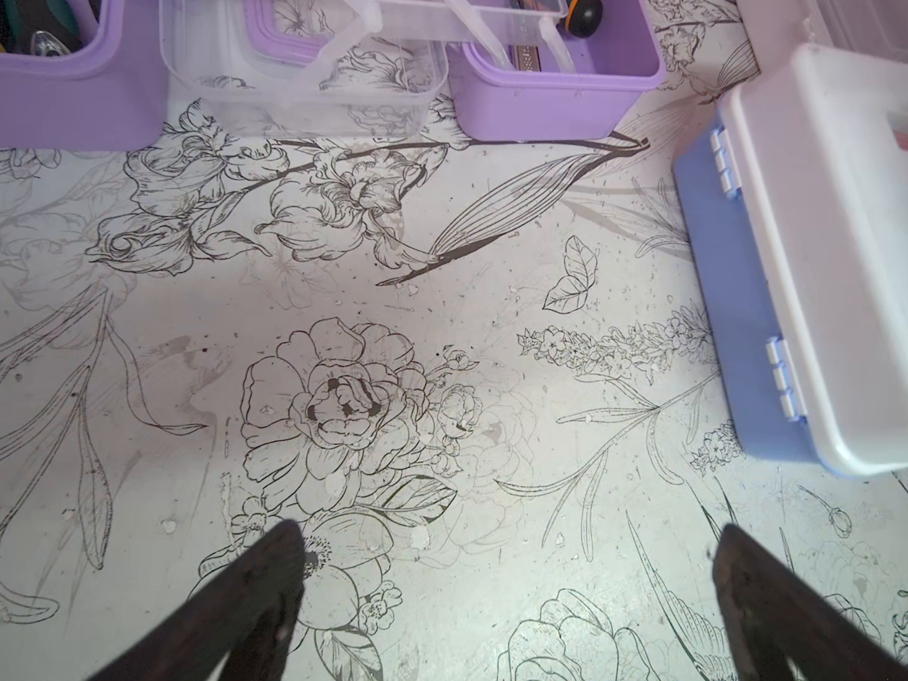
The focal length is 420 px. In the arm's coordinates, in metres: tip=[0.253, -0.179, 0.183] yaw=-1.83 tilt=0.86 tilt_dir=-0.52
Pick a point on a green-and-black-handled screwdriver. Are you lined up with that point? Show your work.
Green-and-black-handled screwdriver: at (41, 19)
Where the gripper would land if it went straight down: (428, 501)
Offset right in the image ≈ -0.247 m
Offset up in the image ≈ 0.251 m
Image right, in the arm's axes = (cos(yaw), sin(yaw)) = (cos(-1.83), sin(-1.83)) = (-0.256, -0.967)
Image up, in the arm's axes = (-sin(yaw), cos(yaw)) = (0.967, -0.256)
Move = offset right × image right + offset up × image up = -0.247 × (-0.256, -0.967) + 0.251 × (0.967, -0.256) = (0.306, 0.175) m
Target = tip + move = (0.253, -0.179) + (0.306, 0.175) = (0.559, -0.004) m
Distance to move = √(0.306² + 0.175²) = 0.353 m
Lined up (within 0.02 m)? 0.353 ≥ 0.02, so no
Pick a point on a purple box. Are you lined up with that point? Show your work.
Purple box: at (87, 99)
Where the gripper would land if it went straight down: (428, 501)
Offset right in the image ≈ -0.194 m
Offset up in the image ≈ 0.185 m
Image right, in the arm's axes = (cos(yaw), sin(yaw)) = (cos(-1.83), sin(-1.83)) = (-0.256, -0.967)
Image up, in the arm's axes = (-sin(yaw), cos(yaw)) = (0.967, -0.256)
Move = offset right × image right + offset up × image up = -0.194 × (-0.256, -0.967) + 0.185 × (0.967, -0.256) = (0.229, 0.140) m
Target = tip + move = (0.253, -0.179) + (0.229, 0.140) = (0.482, -0.039) m
Distance to move = √(0.229² + 0.140²) = 0.268 m
Lined up (within 0.02 m)? 0.268 ≥ 0.02, so no
